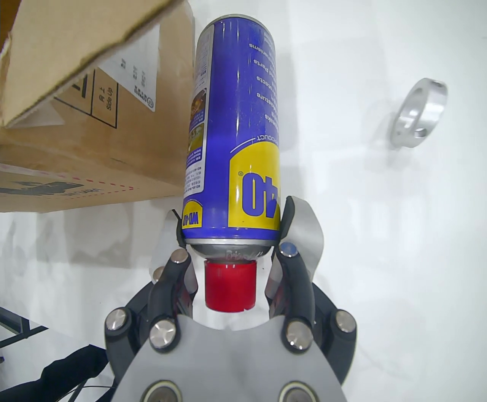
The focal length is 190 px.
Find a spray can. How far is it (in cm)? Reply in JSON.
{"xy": [236, 114], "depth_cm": 10.1}
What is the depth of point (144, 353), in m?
0.05
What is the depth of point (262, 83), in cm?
10.8
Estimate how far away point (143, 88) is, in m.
0.12
